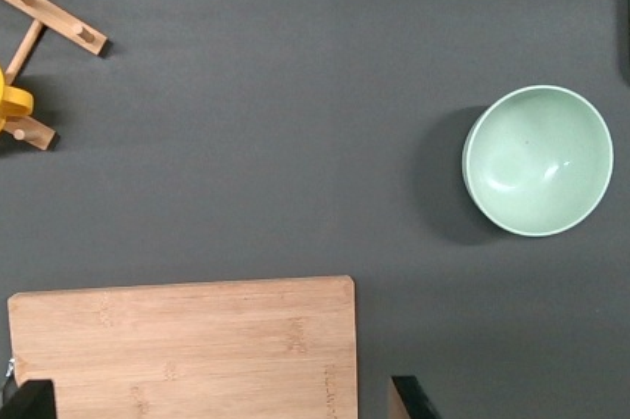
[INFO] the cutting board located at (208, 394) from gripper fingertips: 416 mm.
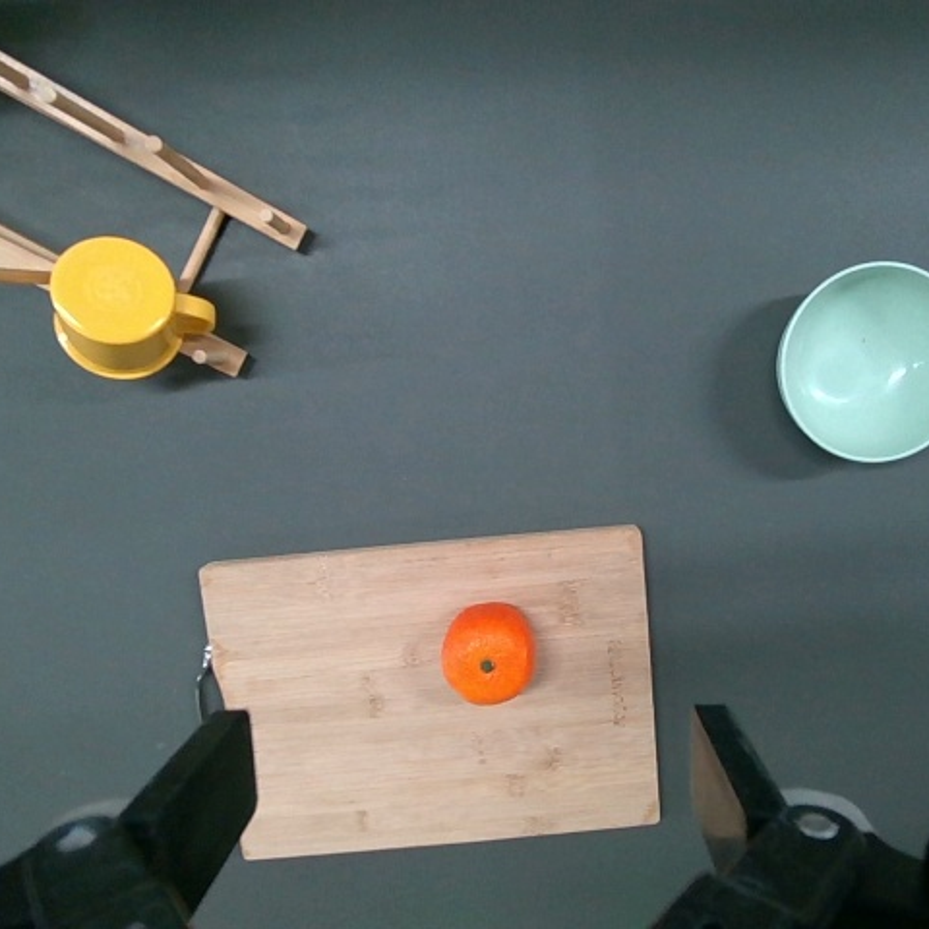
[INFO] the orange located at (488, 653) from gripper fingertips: 356 mm.
